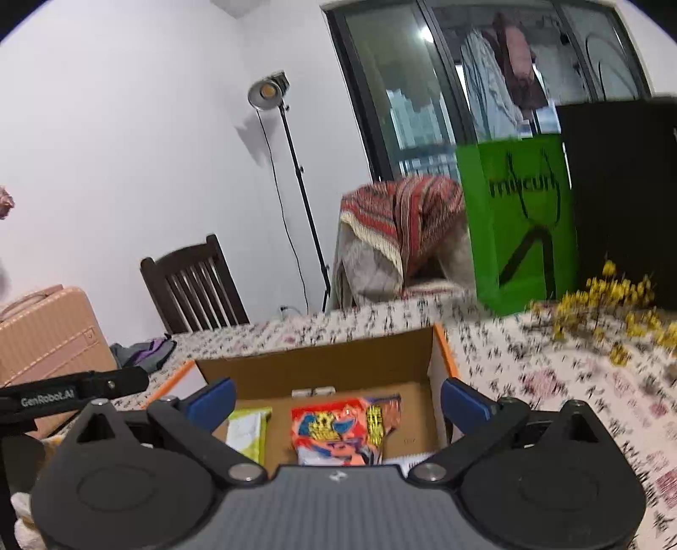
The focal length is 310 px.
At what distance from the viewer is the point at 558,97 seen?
177.3 cm

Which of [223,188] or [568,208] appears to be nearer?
[568,208]

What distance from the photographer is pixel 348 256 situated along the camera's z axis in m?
1.151

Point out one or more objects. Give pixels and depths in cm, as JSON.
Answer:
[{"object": "green packet", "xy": [249, 427], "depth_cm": 31.4}]

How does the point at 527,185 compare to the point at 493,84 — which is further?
the point at 493,84

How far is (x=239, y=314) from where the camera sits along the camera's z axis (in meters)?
1.260

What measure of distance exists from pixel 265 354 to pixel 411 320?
268 mm

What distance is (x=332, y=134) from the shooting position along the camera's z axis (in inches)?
64.87

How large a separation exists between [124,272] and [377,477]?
39.25 inches

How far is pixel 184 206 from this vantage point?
108.7 cm

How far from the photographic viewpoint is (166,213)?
0.989 m

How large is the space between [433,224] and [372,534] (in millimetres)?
1070

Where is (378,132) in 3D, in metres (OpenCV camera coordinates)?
(0.237, -1.066, 1.718)

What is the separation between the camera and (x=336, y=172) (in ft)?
5.602

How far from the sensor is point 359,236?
1114 millimetres

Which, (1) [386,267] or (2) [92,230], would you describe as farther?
(1) [386,267]

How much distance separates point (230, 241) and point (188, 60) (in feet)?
3.250

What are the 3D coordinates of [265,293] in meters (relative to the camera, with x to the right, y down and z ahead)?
(-0.385, -0.064, 1.613)
